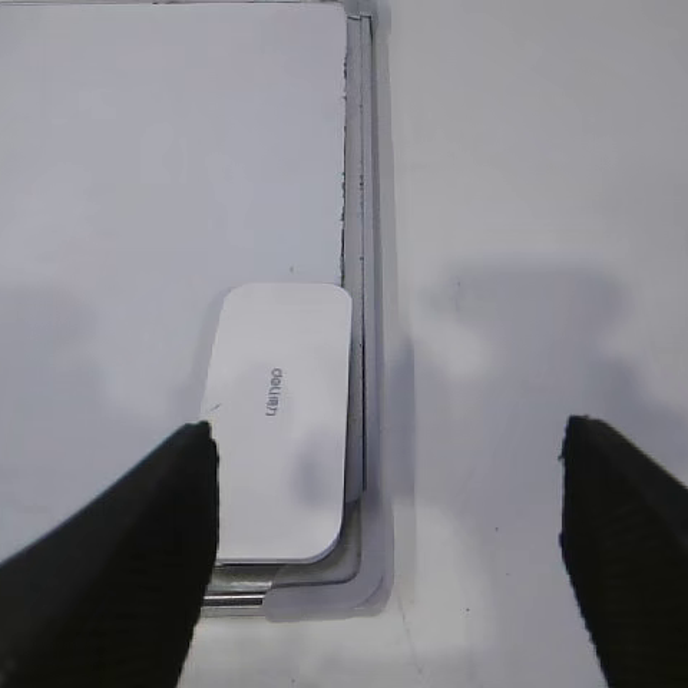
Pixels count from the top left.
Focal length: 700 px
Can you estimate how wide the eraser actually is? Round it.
6 cm

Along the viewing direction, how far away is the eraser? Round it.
29 cm

